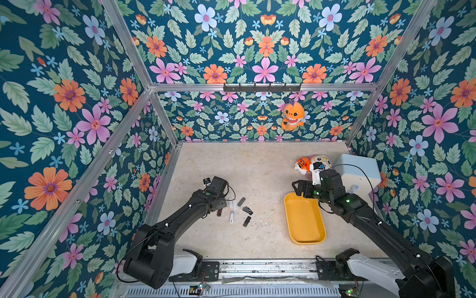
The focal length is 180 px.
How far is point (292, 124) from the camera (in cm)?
105.2
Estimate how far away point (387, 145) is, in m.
0.92
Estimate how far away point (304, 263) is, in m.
0.78
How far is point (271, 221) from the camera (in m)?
0.89
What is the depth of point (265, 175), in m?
1.06
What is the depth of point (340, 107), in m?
1.07
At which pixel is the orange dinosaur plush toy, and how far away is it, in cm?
(294, 114), 98.1 cm
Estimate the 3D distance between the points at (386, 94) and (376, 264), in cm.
81.0
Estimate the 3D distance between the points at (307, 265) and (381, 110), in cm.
85.5
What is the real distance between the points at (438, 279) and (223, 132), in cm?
110.3
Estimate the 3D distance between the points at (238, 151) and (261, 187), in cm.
30.5
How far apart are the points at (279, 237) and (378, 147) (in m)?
0.72
